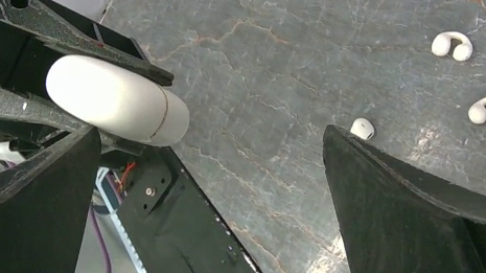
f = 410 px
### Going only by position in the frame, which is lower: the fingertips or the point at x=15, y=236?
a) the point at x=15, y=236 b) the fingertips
a

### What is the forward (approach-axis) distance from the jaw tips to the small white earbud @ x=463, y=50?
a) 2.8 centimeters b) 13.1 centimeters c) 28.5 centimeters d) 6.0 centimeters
b

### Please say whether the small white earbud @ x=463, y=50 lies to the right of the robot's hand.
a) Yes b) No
a

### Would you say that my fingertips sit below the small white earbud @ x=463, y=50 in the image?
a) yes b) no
a

